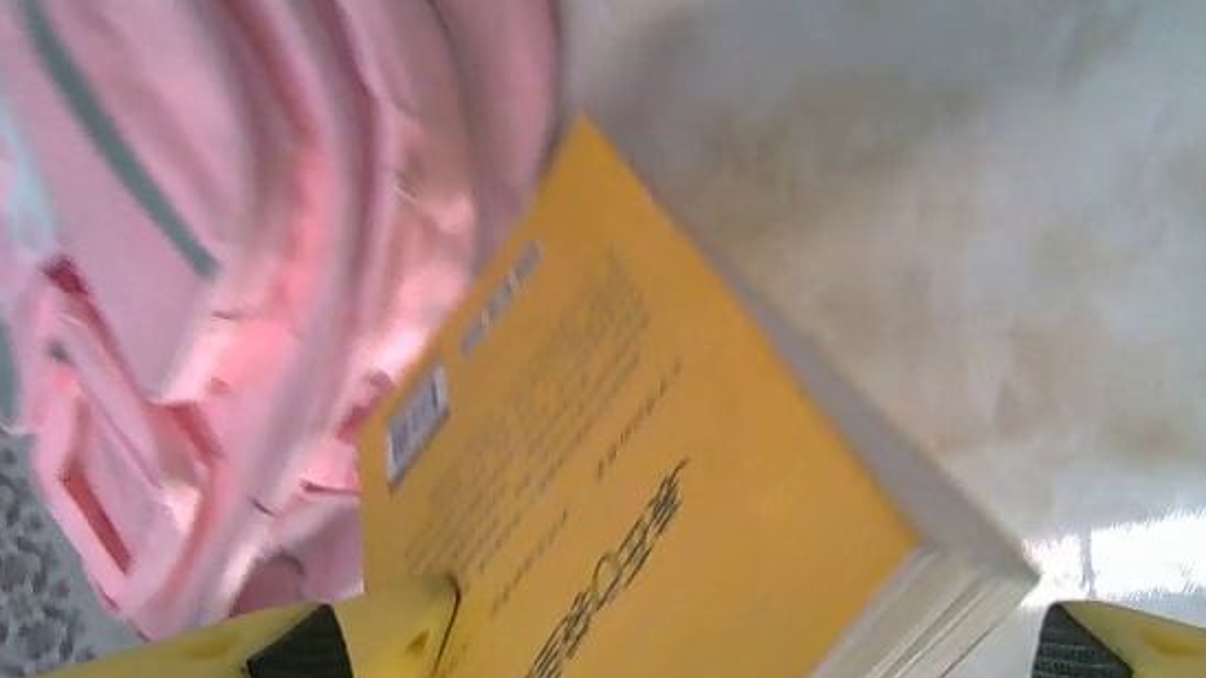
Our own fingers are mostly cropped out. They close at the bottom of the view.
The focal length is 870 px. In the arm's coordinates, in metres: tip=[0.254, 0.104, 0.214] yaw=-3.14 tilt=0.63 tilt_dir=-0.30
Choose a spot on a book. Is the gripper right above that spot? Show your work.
Book: at (718, 575)
Spot straight below the gripper: (851, 500)
Gap right in the picture ~ -0.021 m
Gap up in the picture ~ -0.019 m
Picture right, in the arm's axes = (cos(yaw), sin(yaw)) = (cos(-3.14), sin(-3.14)) = (-1.000, -0.002)
Picture up, in the arm's axes = (-sin(yaw), cos(yaw)) = (0.002, -1.000)
Move = gap right * picture right + gap up * picture up = -0.021 * (-1.000, -0.002) + (-0.019) * (0.002, -1.000) = (0.021, 0.019) m
New position = tip + move = (0.254, 0.104) + (0.021, 0.019) = (0.275, 0.123) m
Length of the move = sqrt(0.021**2 + 0.019**2) = 0.028 m
Lined up (within 0.02 m)? 0.028 >= 0.02, so no
